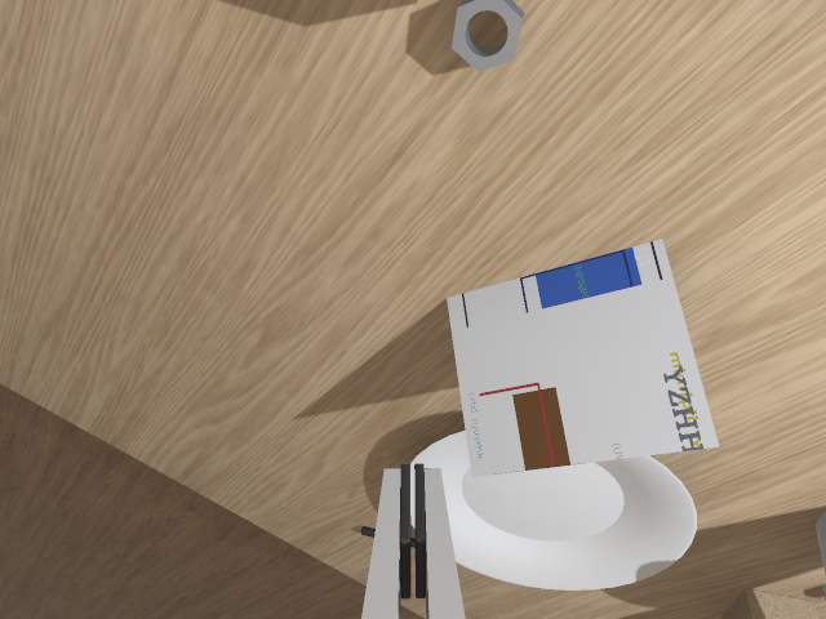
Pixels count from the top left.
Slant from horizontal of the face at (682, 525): 23 deg
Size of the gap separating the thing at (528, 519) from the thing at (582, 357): 2.5cm
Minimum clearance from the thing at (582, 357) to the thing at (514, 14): 10.9cm
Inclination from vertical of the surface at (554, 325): 38 deg
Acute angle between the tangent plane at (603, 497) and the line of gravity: 90 deg
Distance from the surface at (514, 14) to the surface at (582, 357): 15.8cm
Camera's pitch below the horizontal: 50 deg
